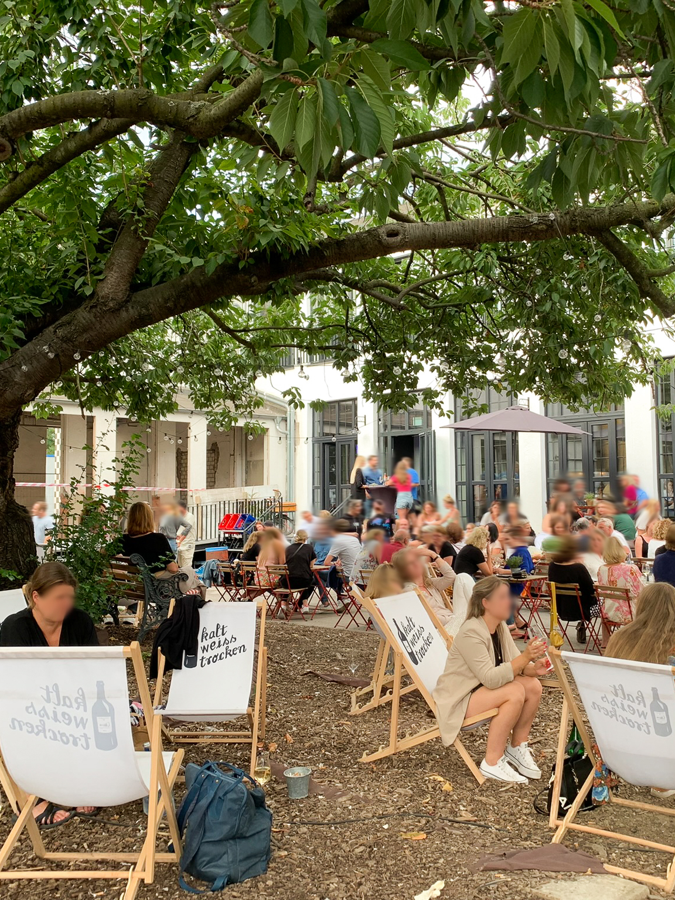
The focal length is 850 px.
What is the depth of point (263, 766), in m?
4.711
